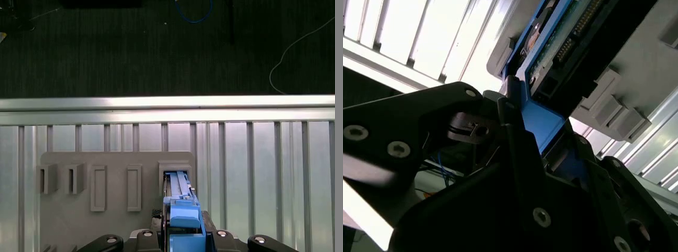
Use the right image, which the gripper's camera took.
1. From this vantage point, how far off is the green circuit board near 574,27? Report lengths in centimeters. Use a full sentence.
From where the picture was taken, the green circuit board near 574,27 is about 10.8 centimeters away.
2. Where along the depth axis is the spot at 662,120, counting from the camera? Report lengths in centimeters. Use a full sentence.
From the viewpoint of this photo, the spot at 662,120 is 30.6 centimeters away.
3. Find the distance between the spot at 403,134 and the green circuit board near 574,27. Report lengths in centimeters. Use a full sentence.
In the real scene, the spot at 403,134 and the green circuit board near 574,27 are separated by 8.7 centimeters, point to point.
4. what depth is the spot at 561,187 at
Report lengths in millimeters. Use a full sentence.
From the viewpoint of this photo, the spot at 561,187 is 87 millimeters away.
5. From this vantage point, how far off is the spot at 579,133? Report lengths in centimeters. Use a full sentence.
From the lens, the spot at 579,133 is about 32.1 centimeters away.
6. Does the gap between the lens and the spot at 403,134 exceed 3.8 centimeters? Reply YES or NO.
YES
